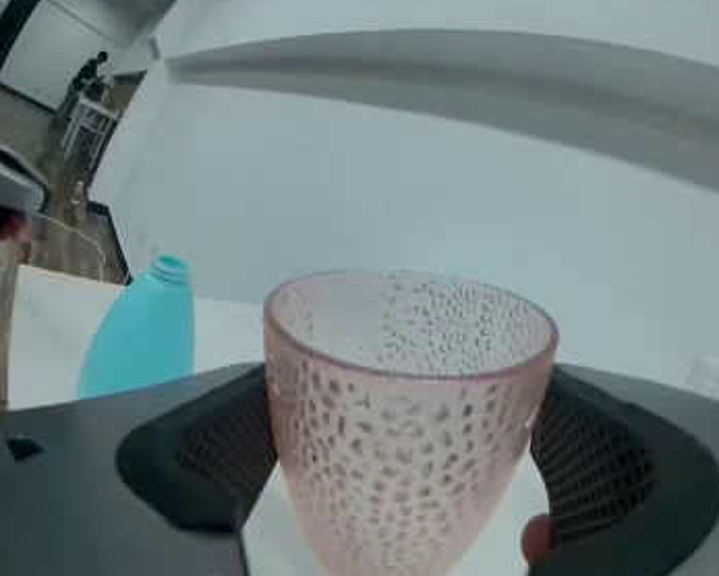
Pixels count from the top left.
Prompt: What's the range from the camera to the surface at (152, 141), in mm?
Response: Around 2157 millimeters

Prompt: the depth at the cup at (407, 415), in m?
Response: Around 0.057 meters

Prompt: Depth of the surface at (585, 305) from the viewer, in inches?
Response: Around 19.9 inches

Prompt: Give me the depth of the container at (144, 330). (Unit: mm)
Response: Around 183 millimeters

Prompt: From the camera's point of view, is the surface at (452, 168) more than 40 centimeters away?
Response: Yes

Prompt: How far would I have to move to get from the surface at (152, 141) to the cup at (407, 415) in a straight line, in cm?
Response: Around 293.2 centimeters

